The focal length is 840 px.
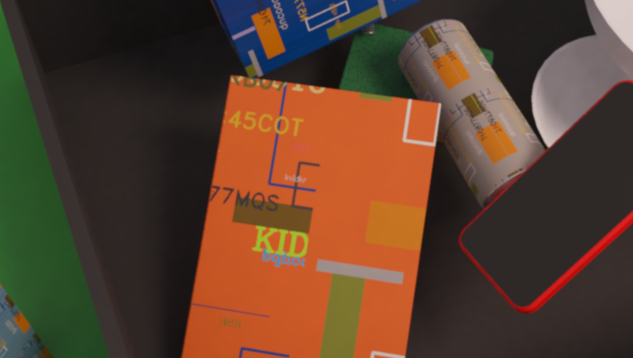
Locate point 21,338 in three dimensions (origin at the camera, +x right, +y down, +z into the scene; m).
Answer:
(-0.167, 0.090, 0.472)

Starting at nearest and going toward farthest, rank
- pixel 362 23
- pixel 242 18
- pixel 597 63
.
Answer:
pixel 242 18, pixel 362 23, pixel 597 63

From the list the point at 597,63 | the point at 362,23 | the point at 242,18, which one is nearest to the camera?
the point at 242,18

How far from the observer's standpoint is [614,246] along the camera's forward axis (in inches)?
23.38

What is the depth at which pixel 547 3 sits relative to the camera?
70.1 cm

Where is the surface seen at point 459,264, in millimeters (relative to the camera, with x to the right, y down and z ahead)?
(99, 59, 580)

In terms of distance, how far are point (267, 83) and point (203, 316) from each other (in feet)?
0.498

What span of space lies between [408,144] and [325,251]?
3.32 inches

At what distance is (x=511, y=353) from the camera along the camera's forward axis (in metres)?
0.551

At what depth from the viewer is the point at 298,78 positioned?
65.0 cm

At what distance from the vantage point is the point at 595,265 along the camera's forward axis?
58.6 centimetres

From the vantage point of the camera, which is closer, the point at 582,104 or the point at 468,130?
the point at 468,130

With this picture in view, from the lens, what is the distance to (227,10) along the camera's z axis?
525 mm

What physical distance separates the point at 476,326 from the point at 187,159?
236mm

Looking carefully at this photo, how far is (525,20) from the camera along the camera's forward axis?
0.691 m

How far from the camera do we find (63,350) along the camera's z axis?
1.767 ft

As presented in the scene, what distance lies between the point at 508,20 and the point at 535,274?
0.284 m

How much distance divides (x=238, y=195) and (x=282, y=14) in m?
0.122

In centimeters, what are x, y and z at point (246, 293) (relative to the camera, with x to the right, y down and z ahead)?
(-4.3, 7.0, 51.5)

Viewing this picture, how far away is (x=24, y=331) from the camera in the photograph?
1.549 ft

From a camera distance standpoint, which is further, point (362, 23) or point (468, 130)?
point (362, 23)

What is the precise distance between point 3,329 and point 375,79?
30.6 centimetres
